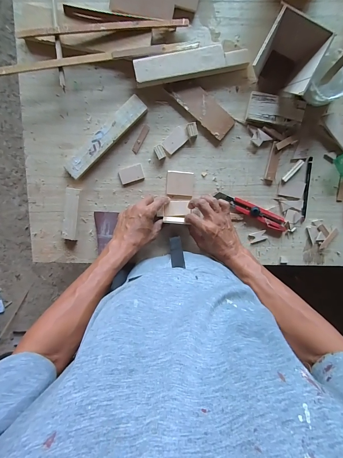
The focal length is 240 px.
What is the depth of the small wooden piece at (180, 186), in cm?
54.2
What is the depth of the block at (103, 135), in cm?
52.3
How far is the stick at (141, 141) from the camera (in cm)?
53.0
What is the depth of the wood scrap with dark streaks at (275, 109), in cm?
51.0
